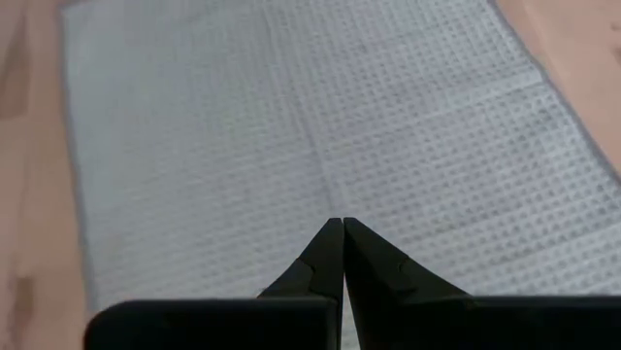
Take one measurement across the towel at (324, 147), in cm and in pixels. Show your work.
Real size ≈ 35.8 cm
Opposite edges: (74, 155), (587, 139)
Size in the image = sqrt((587 - 74)^2 + (155 - 139)^2) = 513 px
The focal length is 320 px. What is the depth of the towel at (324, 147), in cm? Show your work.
Depth = focal length * real size / size in the image = 320 * 35.8 / 513 = 22.3 cm
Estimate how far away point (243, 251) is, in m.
0.203
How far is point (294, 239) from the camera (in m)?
0.203
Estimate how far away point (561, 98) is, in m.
0.216
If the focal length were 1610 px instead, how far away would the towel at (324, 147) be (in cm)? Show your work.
Depth = focal length * real size / size in the image = 1610 * 35.8 / 513 = 112.4 cm
